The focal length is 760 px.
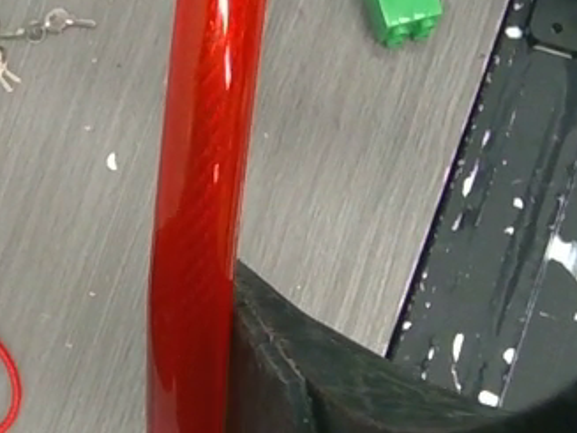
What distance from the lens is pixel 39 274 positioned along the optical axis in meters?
0.46

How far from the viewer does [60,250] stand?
1.524 ft

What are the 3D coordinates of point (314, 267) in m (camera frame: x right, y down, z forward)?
(0.013, 0.030, 0.472)

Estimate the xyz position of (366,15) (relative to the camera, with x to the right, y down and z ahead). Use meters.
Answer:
(0.046, -0.124, 0.486)

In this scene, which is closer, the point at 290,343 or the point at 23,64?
the point at 290,343

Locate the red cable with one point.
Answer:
(207, 91)

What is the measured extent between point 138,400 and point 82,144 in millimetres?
162

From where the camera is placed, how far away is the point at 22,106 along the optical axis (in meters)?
0.47

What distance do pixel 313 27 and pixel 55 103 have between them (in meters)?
0.17

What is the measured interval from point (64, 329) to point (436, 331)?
21.9 cm

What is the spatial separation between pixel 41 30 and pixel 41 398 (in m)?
0.23

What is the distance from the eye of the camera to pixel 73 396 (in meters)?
0.46

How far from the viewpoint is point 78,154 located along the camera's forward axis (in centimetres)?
47.0

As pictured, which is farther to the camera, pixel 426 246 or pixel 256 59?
pixel 426 246

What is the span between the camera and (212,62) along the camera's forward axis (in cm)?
10.0

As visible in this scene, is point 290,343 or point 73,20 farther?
point 73,20

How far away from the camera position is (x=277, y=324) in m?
0.10

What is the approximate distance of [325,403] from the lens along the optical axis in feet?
0.24
